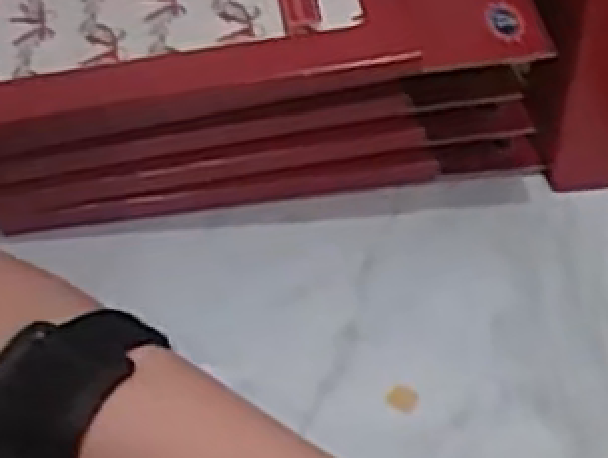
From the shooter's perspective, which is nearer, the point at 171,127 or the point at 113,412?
the point at 113,412

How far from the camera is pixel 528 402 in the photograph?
17.59 inches

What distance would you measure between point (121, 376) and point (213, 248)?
0.479 ft

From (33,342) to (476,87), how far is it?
0.216 metres

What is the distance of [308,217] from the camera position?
0.518m

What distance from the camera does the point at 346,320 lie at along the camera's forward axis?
476 mm

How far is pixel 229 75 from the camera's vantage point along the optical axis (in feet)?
1.486

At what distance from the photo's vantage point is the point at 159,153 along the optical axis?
0.486 meters

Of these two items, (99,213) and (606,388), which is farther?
(99,213)

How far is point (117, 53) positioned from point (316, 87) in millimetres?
77

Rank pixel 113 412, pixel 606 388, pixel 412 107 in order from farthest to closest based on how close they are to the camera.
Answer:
pixel 412 107
pixel 606 388
pixel 113 412

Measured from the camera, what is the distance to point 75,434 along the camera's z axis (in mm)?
350

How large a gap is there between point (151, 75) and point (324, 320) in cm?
11.5

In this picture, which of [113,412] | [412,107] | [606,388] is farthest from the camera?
[412,107]

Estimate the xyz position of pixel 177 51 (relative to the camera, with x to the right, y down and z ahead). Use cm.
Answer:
(-4.8, -6.7, 45.9)

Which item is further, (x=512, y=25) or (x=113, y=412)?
(x=512, y=25)

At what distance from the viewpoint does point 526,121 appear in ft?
1.702

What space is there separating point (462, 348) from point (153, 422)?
15.5 centimetres

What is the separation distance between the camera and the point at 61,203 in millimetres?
495

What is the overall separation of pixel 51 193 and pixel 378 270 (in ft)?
0.442

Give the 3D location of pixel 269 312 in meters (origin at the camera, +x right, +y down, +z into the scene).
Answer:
(-0.013, 0.032, 0.476)

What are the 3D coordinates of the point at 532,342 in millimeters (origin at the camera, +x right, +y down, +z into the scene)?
(88, 43, 469)

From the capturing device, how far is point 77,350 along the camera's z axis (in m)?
0.368
